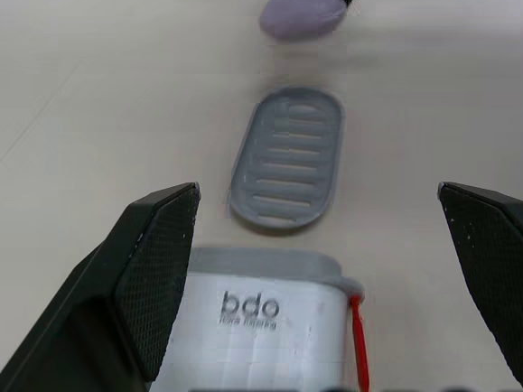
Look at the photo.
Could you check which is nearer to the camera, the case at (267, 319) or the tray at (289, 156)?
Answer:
The case.
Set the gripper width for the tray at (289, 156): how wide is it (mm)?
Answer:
58 mm.
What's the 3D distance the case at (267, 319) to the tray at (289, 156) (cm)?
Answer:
10.7 cm.
